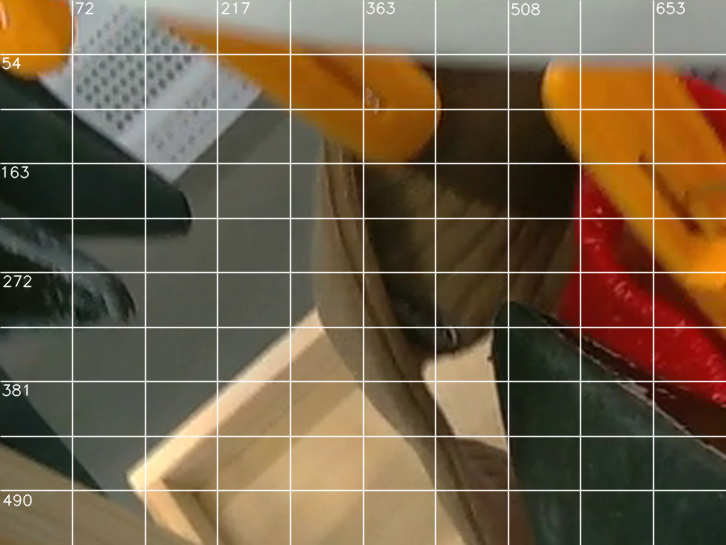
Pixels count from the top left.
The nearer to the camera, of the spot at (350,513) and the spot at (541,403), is the spot at (541,403).
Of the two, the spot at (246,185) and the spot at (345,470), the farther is the spot at (246,185).
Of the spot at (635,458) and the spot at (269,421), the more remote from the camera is the spot at (269,421).
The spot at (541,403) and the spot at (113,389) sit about 51 cm from each other.
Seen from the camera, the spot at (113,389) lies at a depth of 60 cm.
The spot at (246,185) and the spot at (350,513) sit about 24 cm from each other.
